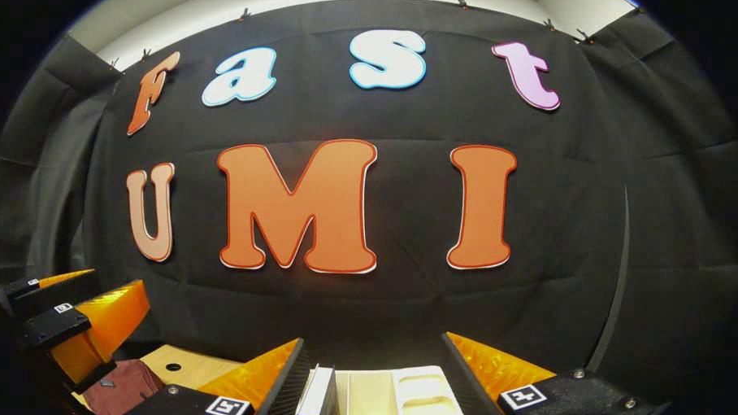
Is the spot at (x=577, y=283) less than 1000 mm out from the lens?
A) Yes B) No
A) Yes
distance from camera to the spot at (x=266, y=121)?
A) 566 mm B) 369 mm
A) 566 mm
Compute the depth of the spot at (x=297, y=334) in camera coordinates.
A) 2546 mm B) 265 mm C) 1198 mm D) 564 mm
D) 564 mm
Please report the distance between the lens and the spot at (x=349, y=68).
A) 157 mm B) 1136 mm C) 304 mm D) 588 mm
D) 588 mm
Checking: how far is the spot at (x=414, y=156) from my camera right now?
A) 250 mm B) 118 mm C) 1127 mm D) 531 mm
D) 531 mm
